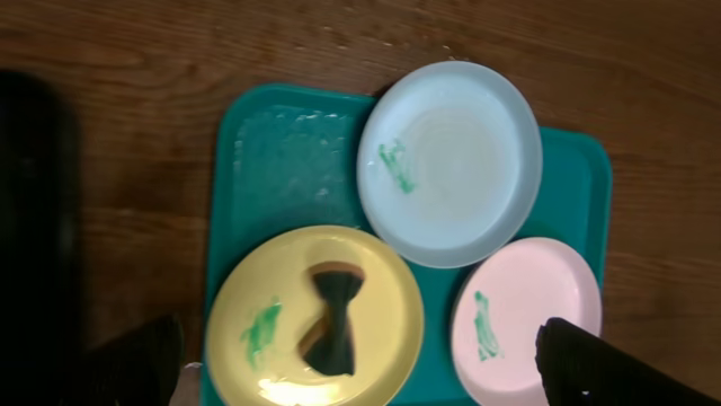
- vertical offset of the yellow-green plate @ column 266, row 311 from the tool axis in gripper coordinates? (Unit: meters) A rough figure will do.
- 0.15 m down
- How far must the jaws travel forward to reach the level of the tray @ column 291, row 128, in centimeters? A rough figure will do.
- approx. 24 cm
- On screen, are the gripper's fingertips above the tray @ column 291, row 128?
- no
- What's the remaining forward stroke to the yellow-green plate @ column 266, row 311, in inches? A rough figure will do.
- approx. 7 in
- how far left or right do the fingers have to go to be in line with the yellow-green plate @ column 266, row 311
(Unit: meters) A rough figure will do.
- 0.08 m left
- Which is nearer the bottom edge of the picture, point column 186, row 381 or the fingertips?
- point column 186, row 381
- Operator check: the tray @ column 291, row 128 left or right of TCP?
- left
